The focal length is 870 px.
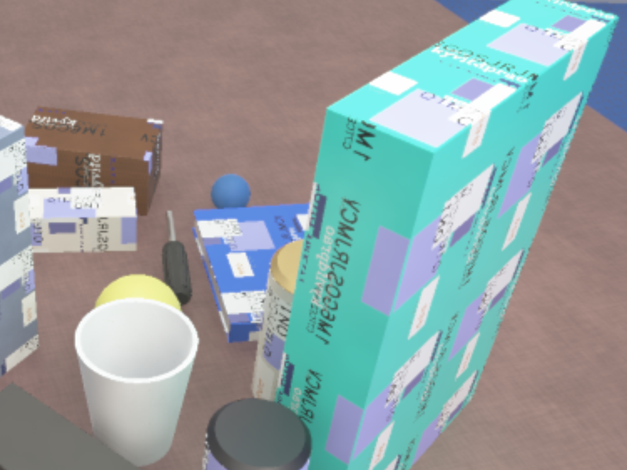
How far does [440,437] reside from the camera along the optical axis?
0.630 meters

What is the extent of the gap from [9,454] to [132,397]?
89 mm

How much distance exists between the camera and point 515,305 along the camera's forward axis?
76.7cm

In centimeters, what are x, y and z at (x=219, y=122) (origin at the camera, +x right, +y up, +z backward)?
(-10.3, 12.3, -95.5)

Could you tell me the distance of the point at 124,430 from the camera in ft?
1.747

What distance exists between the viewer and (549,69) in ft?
1.434

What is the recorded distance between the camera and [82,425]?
58.2cm

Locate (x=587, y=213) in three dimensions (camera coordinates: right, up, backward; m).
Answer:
(0.257, 0.019, -0.901)

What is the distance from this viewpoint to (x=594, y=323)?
2.500ft

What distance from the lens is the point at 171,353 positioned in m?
0.569

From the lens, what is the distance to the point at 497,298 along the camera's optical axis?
577mm

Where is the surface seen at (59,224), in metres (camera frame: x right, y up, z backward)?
(-0.215, 0.009, -0.715)

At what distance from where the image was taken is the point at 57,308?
0.674m
